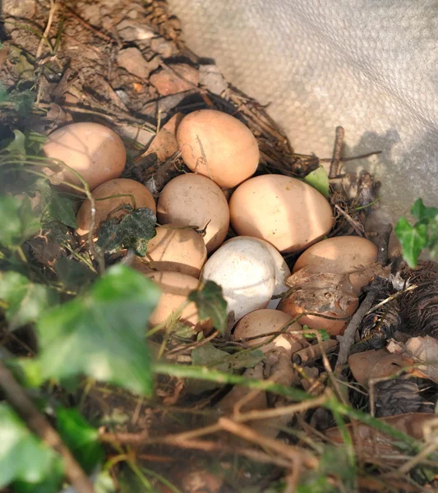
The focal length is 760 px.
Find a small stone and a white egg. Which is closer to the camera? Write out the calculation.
Small stone: pixel (175, 80), depth ≈ 49.1 cm
White egg: pixel (242, 275), depth ≈ 40.7 cm
Comparison: 40.7 < 49.1
Answer: white egg
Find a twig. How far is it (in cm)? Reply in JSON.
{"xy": [364, 306], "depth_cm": 41.5}
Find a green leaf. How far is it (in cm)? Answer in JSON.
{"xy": [101, 332], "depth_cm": 27.2}
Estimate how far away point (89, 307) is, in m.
0.275
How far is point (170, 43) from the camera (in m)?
0.505
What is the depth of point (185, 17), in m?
0.510
